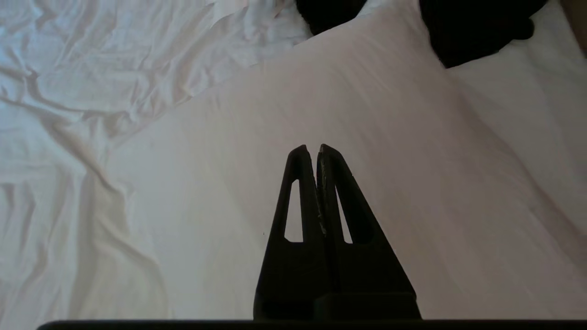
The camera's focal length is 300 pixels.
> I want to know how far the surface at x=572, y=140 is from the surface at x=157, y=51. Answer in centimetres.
Estimated: 68.8 centimetres.
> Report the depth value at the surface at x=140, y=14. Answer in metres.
Approximately 0.639 metres.
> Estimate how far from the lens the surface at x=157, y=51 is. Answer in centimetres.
Depth: 57.9 centimetres.
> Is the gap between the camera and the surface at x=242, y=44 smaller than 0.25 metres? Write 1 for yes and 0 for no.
0
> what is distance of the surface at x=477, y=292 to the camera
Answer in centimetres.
It's about 17.8 centimetres away.
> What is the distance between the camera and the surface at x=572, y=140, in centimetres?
I'd say 37.4 centimetres.
